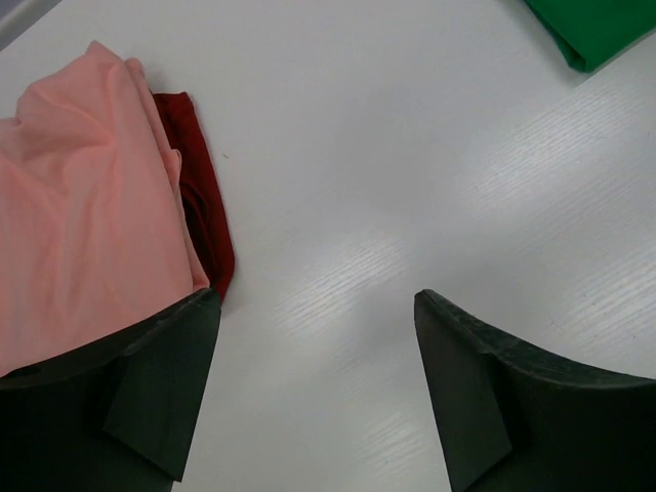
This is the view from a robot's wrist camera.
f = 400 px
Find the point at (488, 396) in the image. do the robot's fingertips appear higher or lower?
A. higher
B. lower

A

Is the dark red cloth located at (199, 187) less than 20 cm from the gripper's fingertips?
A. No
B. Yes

A

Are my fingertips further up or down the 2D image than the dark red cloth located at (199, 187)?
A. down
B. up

A

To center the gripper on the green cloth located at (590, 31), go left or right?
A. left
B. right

B

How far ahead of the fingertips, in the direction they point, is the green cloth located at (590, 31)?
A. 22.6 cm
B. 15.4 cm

A

